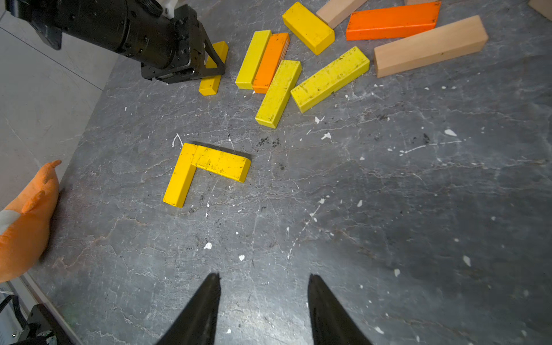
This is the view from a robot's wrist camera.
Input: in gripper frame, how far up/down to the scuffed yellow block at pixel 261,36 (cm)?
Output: 13.0cm up
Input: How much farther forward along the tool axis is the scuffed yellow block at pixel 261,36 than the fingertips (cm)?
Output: 29.5cm
